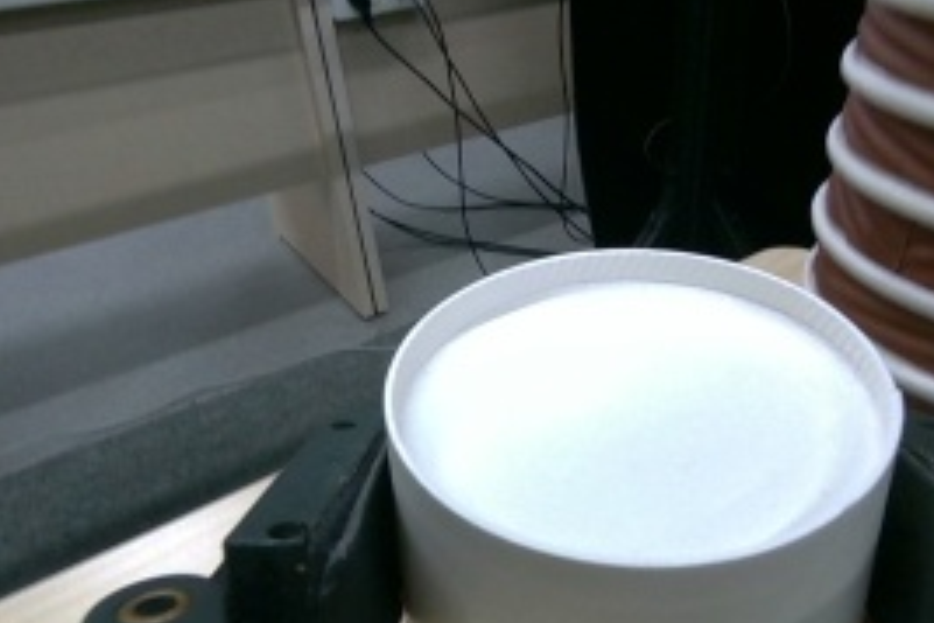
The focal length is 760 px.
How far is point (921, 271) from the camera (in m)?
0.12
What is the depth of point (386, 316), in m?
1.63
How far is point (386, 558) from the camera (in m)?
0.09
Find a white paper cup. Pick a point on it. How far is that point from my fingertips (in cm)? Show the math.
Where the fingertips would meet: at (631, 450), depth ≈ 11.4 cm
White paper cup: at (645, 407), depth ≈ 8.7 cm
Ahead = object depth − fingertip depth = 8.7 − 11.4 = -2.7 cm
Right of the fingertips ≈ -0.1 cm
Down from the fingertips ≈ -0.7 cm
Straight-line distance = √(ahead² + right² + down²) = √((-2.7)² + (-0.1)² + (-0.7)²) = 2.8 cm
